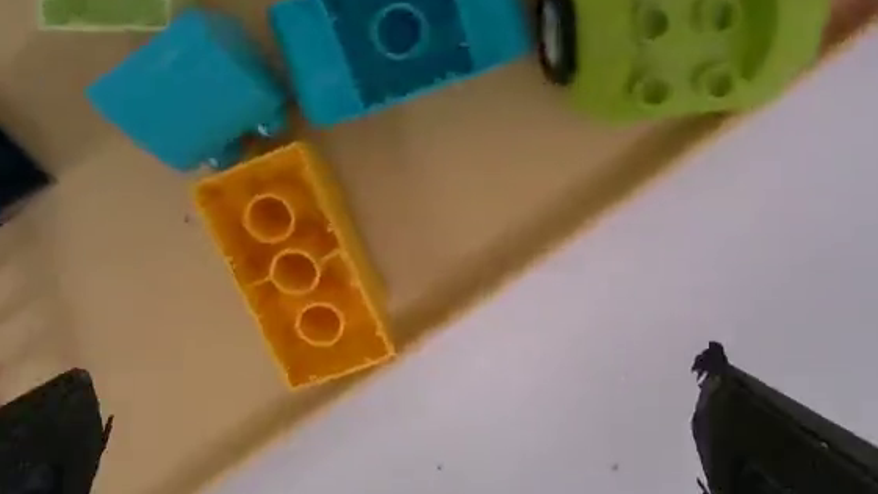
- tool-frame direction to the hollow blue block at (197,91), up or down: up
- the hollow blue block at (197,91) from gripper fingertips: 9 centimetres
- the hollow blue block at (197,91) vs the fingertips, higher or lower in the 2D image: higher
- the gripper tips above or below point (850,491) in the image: above
